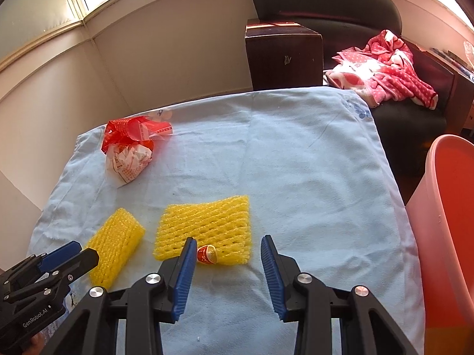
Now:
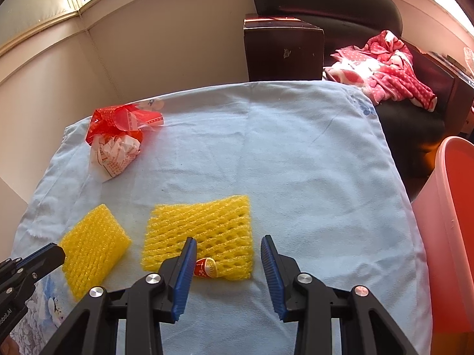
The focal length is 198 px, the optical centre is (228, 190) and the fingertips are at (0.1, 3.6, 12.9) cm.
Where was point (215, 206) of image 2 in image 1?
[219, 204]
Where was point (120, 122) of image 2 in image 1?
[133, 133]
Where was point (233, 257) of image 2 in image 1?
[231, 244]
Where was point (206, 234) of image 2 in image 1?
[209, 226]
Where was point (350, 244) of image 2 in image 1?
[341, 239]
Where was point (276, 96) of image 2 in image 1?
[275, 104]
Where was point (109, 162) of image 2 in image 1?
[124, 169]
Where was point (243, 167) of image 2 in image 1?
[245, 171]
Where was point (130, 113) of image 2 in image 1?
[141, 124]
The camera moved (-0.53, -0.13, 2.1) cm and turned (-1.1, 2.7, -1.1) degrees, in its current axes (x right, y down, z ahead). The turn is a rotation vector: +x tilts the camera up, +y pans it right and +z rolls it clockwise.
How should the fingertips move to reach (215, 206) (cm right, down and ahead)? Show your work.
Same point in image 1: (219, 204)
Lens distortion: small
With the camera's turn undone = (219, 204) rotated by (1.1, -2.7, 1.1) degrees = (209, 200)
Disparity in x = 209 - 215 = -6 px, too small to triangulate
Depth ≈ 14.2 cm
Right of the camera = (x - centre x) × depth / focal length = (215 - 228) × 14.2 / 198 = -0.9 cm
Down from the camera = (y - centre y) × depth / focal length = (206 - 190) × 14.2 / 198 = 1.1 cm
From the fingertips = (right, down, depth) - fingertips = (-0.9, 1.1, 14.2) - (0.1, 3.6, 12.9) = (-1.0, -2.5, 1.3) cm
If I closed now, would that point be between the fingertips? no
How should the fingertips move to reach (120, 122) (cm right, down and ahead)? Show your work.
Same point in image 1: (133, 133)
Lens distortion: too large to triangulate
Depth ≈ 18.0 cm
Right of the camera ≈ -11.6 cm
Down from the camera ≈ -7.3 cm
From the fingertips = (right, down, depth) - fingertips = (-11.6, -7.3, 18.0) - (0.1, 3.6, 12.9) = (-11.7, -10.9, 5.1) cm
If I closed now, would that point be between the fingertips? no
